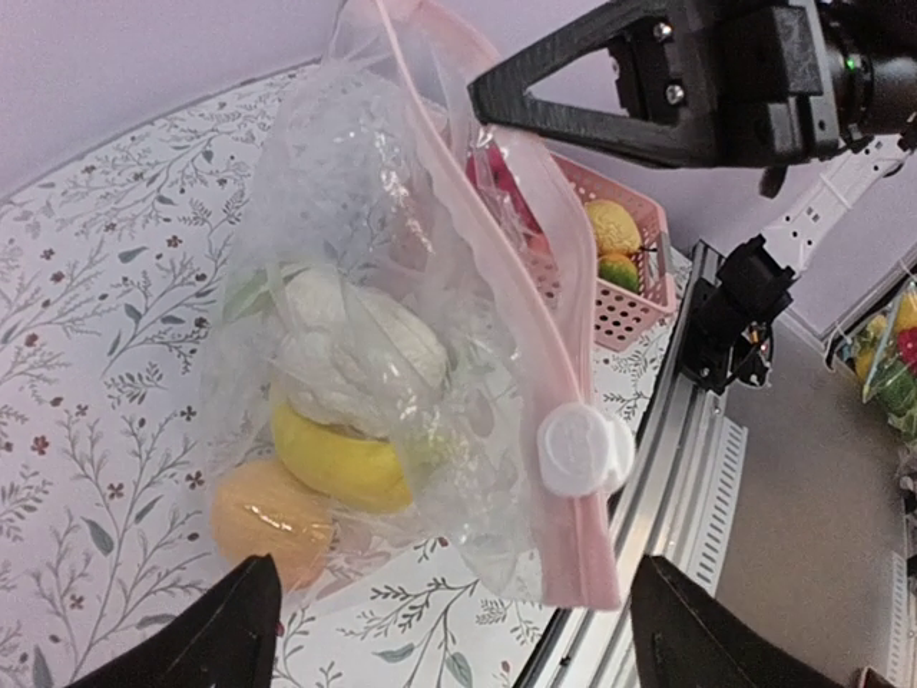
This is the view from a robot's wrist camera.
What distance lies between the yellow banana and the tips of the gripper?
That's about 16 cm.
